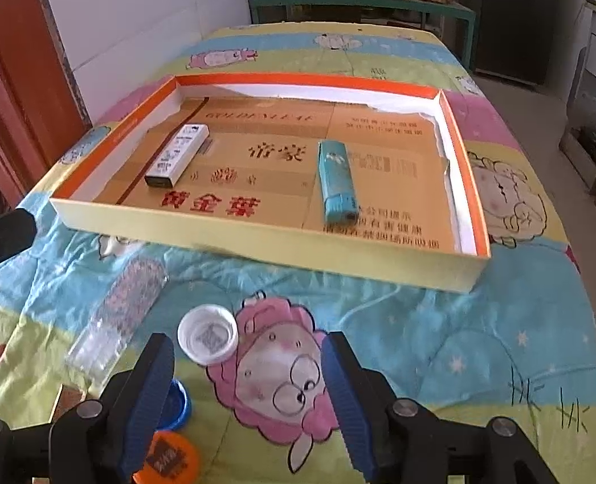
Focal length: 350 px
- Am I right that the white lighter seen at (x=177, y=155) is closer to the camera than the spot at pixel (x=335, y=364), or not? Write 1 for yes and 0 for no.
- 0
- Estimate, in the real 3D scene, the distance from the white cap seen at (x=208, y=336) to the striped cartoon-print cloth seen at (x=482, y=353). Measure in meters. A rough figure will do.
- About 0.15 meters
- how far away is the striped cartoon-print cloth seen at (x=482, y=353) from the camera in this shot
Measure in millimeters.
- About 166 millimeters
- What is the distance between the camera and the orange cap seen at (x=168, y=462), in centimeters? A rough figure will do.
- About 12 centimeters
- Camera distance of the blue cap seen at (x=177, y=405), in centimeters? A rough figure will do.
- About 15 centimeters
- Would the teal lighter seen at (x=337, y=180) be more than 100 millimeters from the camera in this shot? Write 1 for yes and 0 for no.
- 1
